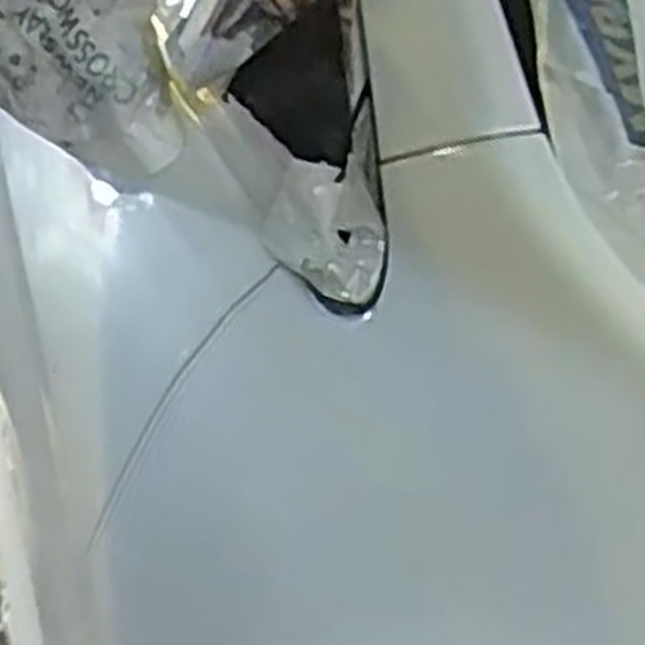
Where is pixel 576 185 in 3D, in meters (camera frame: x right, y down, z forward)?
(0.101, -0.055, 0.441)

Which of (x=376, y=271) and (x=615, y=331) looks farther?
(x=376, y=271)

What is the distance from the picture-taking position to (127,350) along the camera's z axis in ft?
2.319

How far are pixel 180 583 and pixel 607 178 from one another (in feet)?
0.864

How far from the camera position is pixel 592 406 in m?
0.402

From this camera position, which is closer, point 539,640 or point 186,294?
point 539,640

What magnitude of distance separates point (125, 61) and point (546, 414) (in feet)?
1.159

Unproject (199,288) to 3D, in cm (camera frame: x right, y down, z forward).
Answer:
(-7.1, -2.0, 63.7)

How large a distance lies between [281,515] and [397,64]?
0.224 m

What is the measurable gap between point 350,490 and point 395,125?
6.98 inches

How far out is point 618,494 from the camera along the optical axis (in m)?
0.396

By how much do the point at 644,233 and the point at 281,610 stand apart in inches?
8.45

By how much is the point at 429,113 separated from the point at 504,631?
239 mm

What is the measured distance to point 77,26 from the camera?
631 mm

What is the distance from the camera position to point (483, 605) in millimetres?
419

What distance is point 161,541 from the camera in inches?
21.15

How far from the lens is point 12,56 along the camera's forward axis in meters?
0.650

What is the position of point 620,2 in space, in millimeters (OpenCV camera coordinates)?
(134, -144, 495)

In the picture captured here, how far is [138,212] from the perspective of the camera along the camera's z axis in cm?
66.7

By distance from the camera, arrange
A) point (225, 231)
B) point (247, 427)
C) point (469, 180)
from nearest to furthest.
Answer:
1. point (469, 180)
2. point (247, 427)
3. point (225, 231)

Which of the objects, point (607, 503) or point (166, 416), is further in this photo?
point (166, 416)

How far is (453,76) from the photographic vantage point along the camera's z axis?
51.1cm

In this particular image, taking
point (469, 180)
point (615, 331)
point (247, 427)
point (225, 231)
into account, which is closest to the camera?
point (615, 331)
